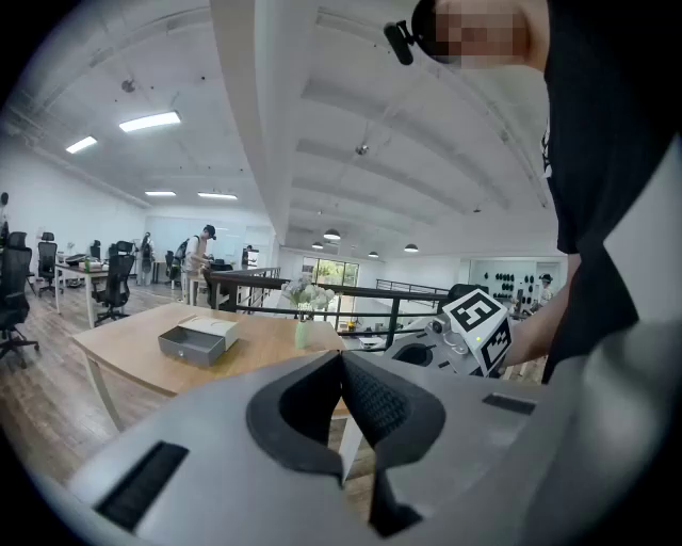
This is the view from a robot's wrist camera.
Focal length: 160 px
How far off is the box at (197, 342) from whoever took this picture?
1.7 ft.
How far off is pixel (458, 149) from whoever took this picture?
7.5 ft.
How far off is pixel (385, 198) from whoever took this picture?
15.2 ft.
